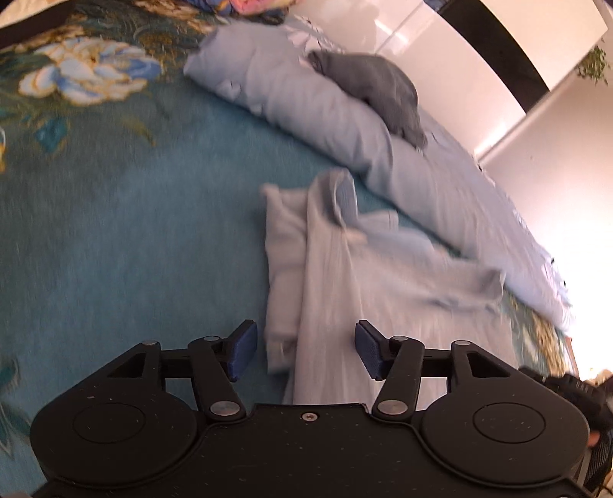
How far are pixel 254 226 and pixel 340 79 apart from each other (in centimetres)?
28.2

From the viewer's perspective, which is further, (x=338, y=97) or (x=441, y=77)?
(x=441, y=77)

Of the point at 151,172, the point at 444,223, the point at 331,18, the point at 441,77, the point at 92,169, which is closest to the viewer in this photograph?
the point at 92,169

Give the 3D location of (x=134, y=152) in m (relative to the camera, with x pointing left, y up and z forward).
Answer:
(0.139, 0.081, 0.183)

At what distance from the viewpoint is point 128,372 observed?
74 millimetres

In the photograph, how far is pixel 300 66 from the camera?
30.1 centimetres

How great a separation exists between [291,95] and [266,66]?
1.75 inches

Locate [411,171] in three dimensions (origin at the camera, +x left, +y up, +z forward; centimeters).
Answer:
(-13.0, 11.0, 34.6)

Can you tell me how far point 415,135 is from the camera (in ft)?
1.201

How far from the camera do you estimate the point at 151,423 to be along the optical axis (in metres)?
0.048

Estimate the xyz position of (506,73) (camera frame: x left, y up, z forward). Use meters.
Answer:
(-2.361, 2.205, 2.314)

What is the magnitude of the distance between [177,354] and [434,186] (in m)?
0.380

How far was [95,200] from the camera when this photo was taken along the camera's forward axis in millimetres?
144

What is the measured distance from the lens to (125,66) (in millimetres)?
232

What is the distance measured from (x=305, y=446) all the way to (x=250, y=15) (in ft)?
3.114

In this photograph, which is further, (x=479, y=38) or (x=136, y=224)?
(x=479, y=38)

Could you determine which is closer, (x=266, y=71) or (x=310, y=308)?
(x=310, y=308)

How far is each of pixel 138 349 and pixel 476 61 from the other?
6.318 ft

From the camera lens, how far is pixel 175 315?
0.459 feet

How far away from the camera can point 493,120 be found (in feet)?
4.775

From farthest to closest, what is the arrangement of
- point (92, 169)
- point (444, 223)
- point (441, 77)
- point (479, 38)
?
point (479, 38)
point (441, 77)
point (444, 223)
point (92, 169)

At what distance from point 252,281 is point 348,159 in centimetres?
21.3

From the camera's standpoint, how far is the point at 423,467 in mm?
40
